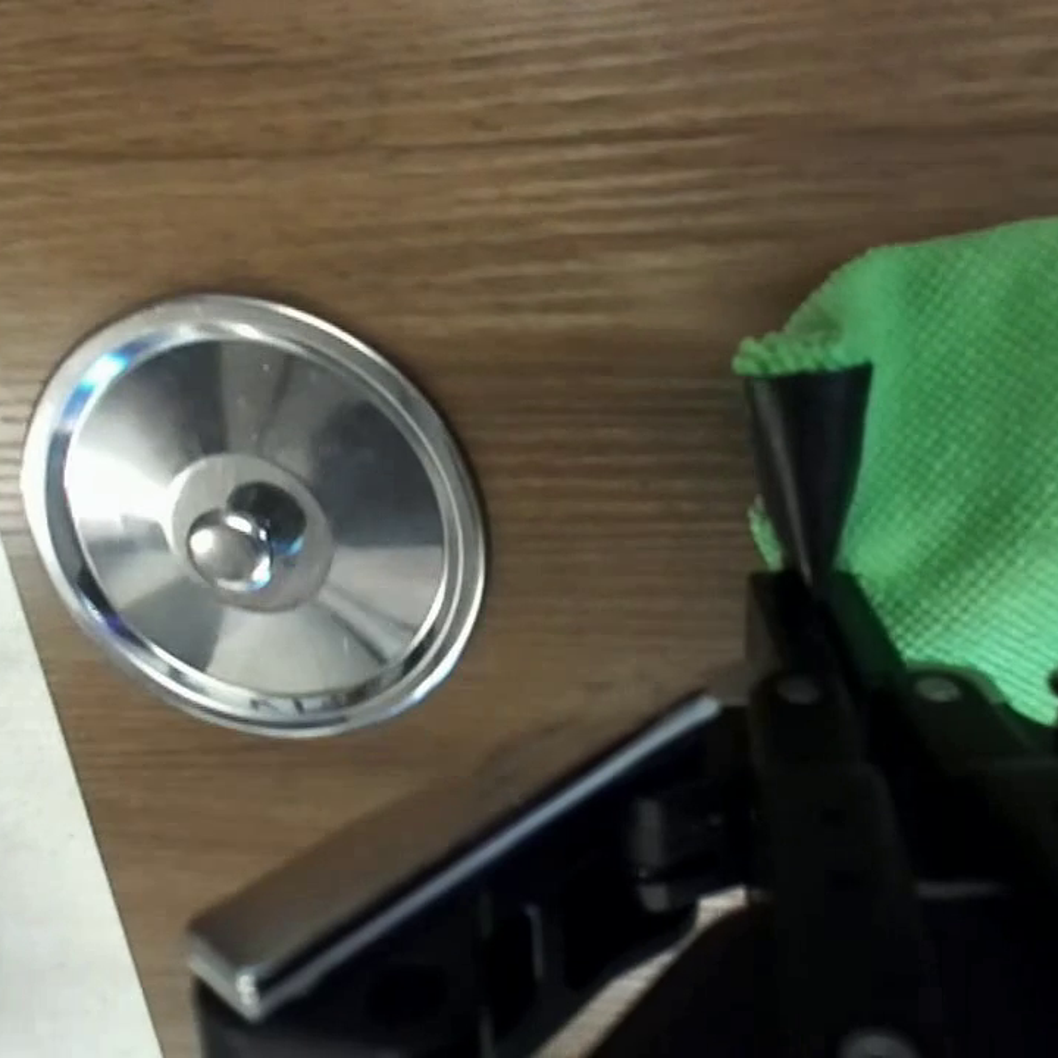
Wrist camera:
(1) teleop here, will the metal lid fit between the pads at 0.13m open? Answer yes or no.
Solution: yes
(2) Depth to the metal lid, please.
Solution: around 0.231m
